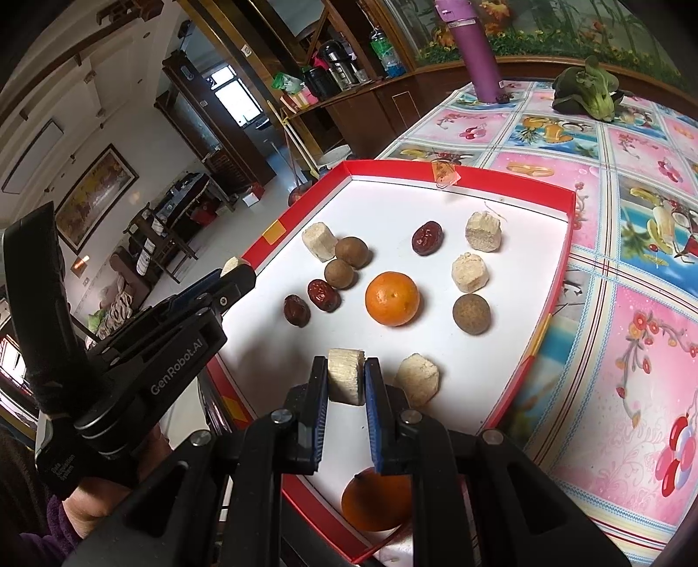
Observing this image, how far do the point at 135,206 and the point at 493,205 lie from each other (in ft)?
16.485

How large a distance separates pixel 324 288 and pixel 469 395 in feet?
0.392

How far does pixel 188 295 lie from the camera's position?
160 millimetres

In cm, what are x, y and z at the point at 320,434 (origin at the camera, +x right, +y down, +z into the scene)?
(-0.8, 4.6, 7.9)

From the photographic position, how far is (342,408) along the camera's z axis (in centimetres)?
15.0

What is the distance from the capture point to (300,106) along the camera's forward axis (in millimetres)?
1513

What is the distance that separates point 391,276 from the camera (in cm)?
15.5

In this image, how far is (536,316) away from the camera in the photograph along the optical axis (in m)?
0.127

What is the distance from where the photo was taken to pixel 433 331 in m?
0.153

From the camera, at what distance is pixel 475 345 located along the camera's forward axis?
0.445 feet

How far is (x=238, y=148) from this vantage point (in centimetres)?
292.0

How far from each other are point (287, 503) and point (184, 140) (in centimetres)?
522.7

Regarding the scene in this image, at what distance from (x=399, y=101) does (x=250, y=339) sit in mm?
1435

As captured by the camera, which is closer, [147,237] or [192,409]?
[192,409]

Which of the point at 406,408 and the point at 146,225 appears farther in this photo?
the point at 146,225

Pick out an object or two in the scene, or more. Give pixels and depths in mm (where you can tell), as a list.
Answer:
- purple bottle [480,47]
- orange [391,298]: 150 mm
- red-rimmed white tray [562,196]: 138 mm
- leafy green vegetable [588,89]

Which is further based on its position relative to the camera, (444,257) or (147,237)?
(147,237)

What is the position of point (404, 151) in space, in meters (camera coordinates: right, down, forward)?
(0.078, -0.192, 0.316)
